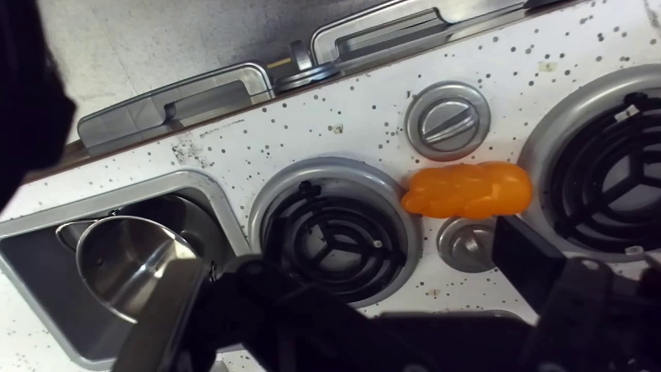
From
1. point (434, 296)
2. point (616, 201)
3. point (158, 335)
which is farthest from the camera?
point (434, 296)

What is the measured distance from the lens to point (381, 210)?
27.9 centimetres

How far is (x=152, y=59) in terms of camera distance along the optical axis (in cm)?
91.1

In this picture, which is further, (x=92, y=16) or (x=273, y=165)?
(x=92, y=16)

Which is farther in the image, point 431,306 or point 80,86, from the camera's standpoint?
point 80,86

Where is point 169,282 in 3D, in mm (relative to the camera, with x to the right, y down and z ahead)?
(-45, 27, 106)

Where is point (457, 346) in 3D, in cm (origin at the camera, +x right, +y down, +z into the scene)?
(2.9, 3.6, 8.5)

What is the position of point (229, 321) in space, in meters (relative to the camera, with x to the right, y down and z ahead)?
(-0.030, 0.041, 0.114)

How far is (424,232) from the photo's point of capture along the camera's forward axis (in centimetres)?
29.4

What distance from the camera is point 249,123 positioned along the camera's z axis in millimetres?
276

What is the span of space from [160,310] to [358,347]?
53 mm

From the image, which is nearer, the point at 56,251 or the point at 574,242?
the point at 574,242

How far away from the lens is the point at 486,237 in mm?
275

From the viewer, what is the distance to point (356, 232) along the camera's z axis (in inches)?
11.38

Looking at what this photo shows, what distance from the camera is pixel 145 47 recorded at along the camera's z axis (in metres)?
0.904

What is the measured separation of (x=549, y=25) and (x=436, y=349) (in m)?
0.216

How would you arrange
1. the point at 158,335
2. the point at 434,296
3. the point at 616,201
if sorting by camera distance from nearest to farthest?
1. the point at 158,335
2. the point at 616,201
3. the point at 434,296

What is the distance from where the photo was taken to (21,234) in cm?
37.2

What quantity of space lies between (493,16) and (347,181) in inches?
5.63

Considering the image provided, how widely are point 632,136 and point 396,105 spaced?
138 millimetres

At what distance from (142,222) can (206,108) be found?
14.5 centimetres

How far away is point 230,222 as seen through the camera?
1.012 ft

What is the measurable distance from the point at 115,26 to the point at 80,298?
735mm
